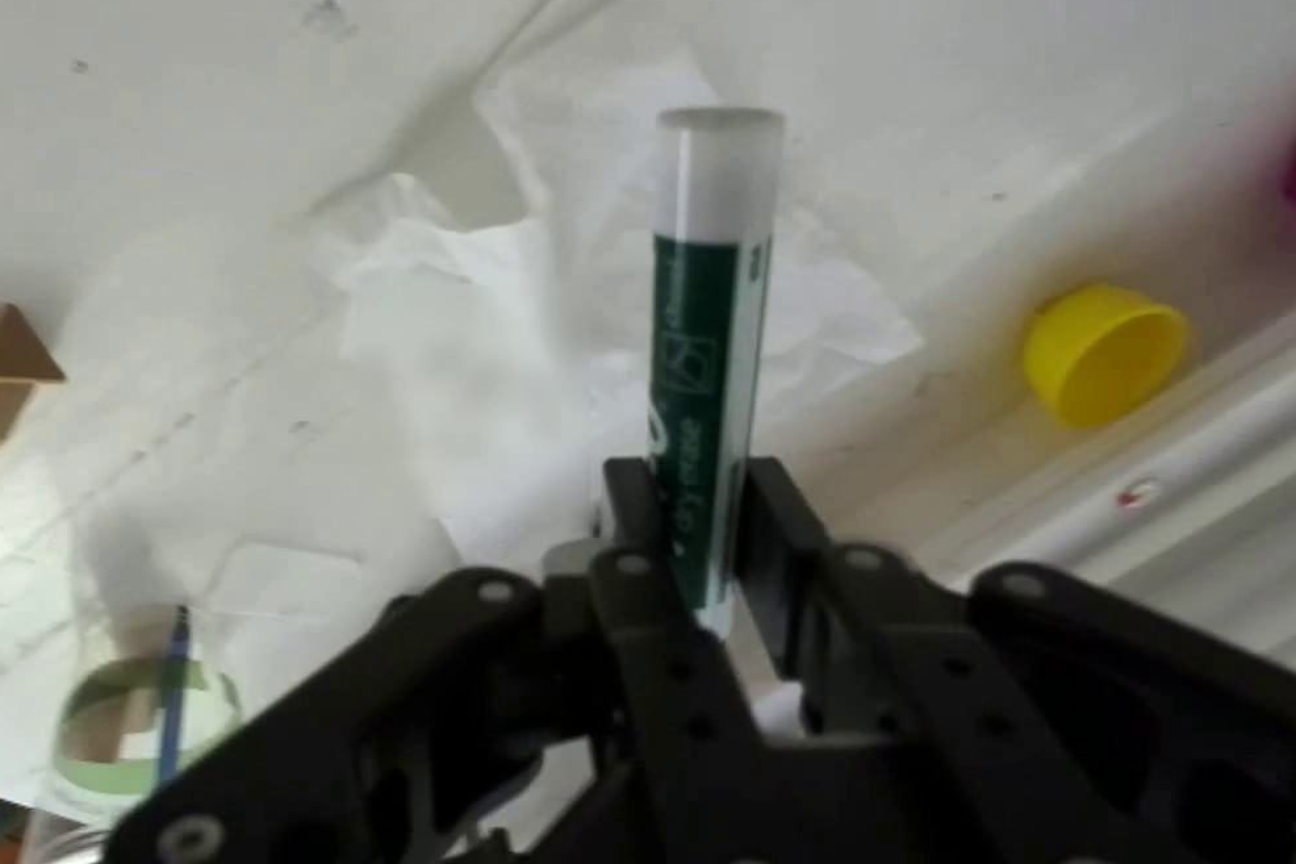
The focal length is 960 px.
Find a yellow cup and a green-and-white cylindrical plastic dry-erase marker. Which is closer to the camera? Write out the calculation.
Yellow cup: pixel (1106, 339), depth ≈ 40.4 cm
Green-and-white cylindrical plastic dry-erase marker: pixel (720, 142), depth ≈ 12.5 cm
Comparison: 12.5 < 40.4
Answer: green-and-white cylindrical plastic dry-erase marker
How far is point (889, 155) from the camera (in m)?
0.335
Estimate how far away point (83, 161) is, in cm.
26.2
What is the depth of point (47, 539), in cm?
34.1
